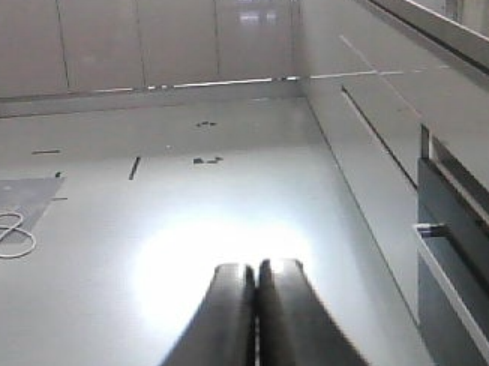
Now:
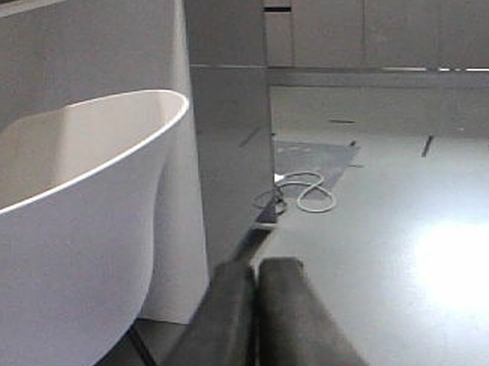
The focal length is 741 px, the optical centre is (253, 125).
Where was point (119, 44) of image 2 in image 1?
out of view
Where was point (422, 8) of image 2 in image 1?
[121, 28]
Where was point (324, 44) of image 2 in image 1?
[24, 70]
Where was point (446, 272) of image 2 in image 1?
[151, 298]
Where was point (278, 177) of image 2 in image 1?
out of view
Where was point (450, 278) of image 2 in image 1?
[155, 303]
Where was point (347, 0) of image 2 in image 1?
[43, 24]
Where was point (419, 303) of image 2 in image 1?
[122, 337]
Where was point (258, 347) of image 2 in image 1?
on the gripper
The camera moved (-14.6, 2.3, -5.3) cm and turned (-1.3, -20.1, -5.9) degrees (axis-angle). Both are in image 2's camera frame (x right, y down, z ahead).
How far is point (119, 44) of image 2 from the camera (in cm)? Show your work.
Same point in image 1: out of view, so can't triangulate
Estimated depth: about 154.1 cm
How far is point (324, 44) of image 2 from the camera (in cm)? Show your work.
Same point in image 1: (24, 70)
Lens distortion: small
Without the rotation = (24, 70) rotated by (1.3, 20.1, 5.9) degrees = (298, 46)
Parallax in x = 298 - 324 = -26 px
Pixels from centre = 298 - 253 = 45 px
Depth = (focal length * move right - pixels from centre * move ahead) / parallax = (741 * (-14.6) - 45 * (-5.3)) / (-26) = (-10818.6 - (-238.5)) / (-26) = -10580.1 / (-26) = 406.9 cm
